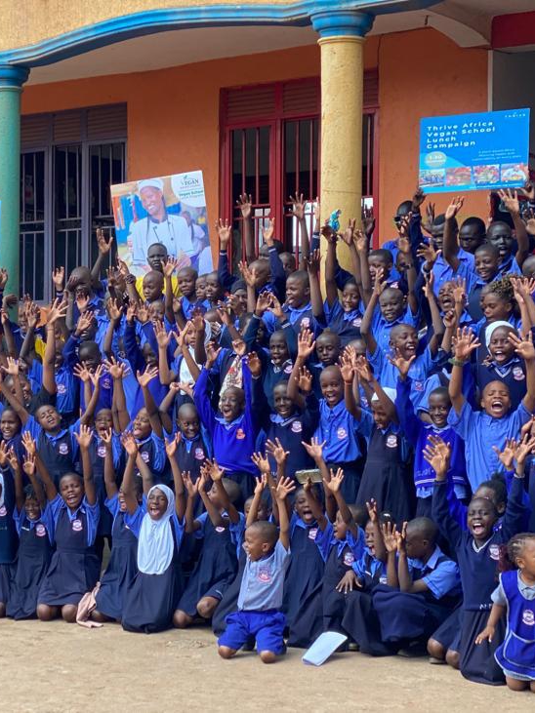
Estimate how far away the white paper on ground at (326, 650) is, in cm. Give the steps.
Edges: (306, 664), (339, 632)
Physical span ≈ 23.0 cm
Span in pixels = √((339 − 306)² + (664 − 632)²) = 46 px
Focal length ≈ 1360 px
Depth = focal length × physical span ÷ span in pixels = 1360 × 23.0 ÷ 46 = 680.0 cm
